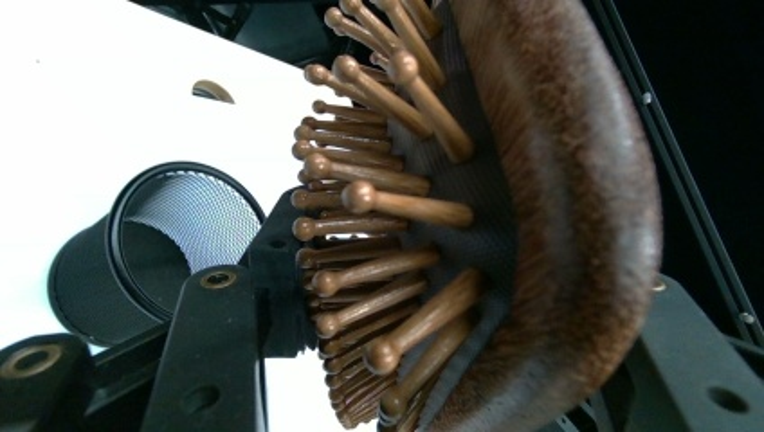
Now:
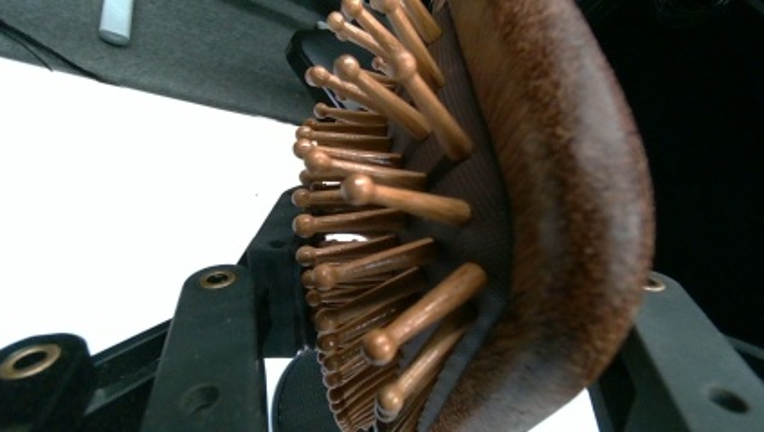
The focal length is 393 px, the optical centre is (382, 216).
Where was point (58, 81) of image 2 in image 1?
out of view
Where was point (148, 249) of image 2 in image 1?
out of view
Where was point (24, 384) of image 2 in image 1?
on the gripper
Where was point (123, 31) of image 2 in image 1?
out of view
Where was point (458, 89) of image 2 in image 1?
on the gripper
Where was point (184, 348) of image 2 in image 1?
on the gripper
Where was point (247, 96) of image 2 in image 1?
out of view
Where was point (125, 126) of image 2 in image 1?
out of view
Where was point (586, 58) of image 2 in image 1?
on the gripper
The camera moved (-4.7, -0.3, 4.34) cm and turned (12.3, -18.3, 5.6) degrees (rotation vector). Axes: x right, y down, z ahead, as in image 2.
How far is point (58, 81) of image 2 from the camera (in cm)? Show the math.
Match in image 1: out of view, so can't triangulate
Depth ≈ 26.5 cm
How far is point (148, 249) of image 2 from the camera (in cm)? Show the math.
Match in image 1: out of view, so can't triangulate
Depth ≈ 22.4 cm
